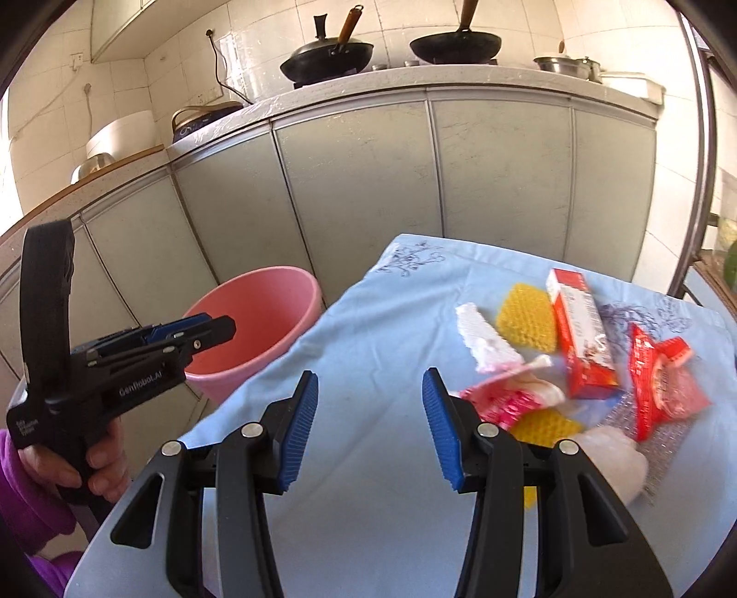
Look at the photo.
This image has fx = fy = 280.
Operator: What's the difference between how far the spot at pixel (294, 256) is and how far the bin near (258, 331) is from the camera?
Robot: Something like 37 cm.
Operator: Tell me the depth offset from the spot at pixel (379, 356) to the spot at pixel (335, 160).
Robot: Looks like 39 cm.
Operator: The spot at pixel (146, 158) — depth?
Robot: 54 cm.
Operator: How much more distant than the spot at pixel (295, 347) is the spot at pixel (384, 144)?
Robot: Depth difference is 34 cm.
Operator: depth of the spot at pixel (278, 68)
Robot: About 89 cm from the camera.
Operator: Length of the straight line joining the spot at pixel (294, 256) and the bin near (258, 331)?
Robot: That's roughly 42 cm.
